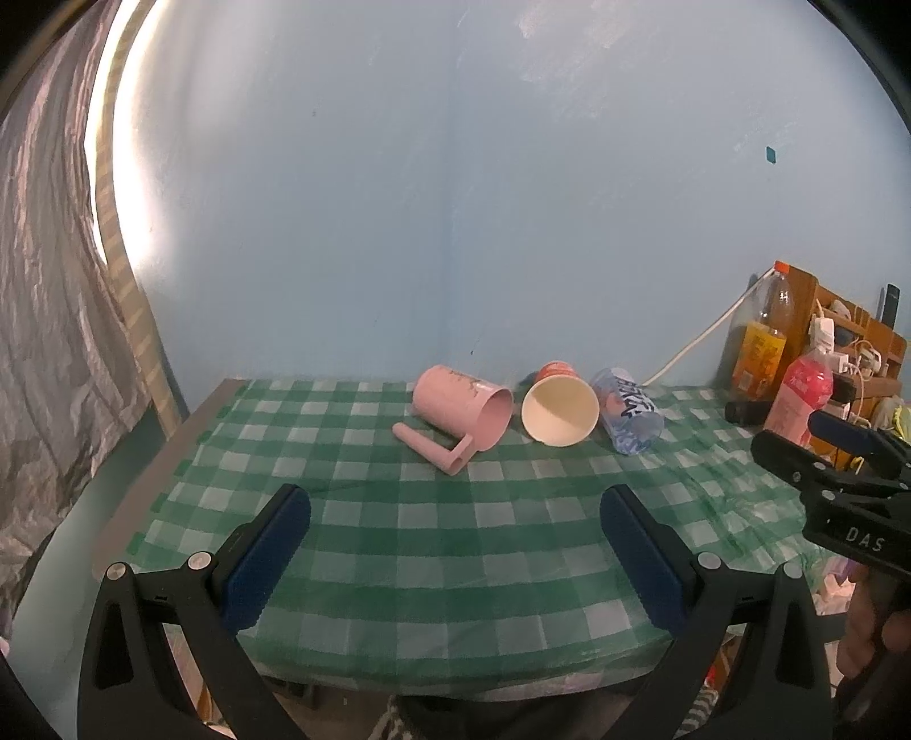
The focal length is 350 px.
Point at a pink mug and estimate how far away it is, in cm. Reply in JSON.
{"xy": [472, 409], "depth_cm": 35.4}
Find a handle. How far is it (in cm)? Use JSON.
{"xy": [450, 461], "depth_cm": 34.3}
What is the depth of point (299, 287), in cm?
44.6
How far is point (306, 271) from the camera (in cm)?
43.6
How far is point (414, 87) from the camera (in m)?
0.32
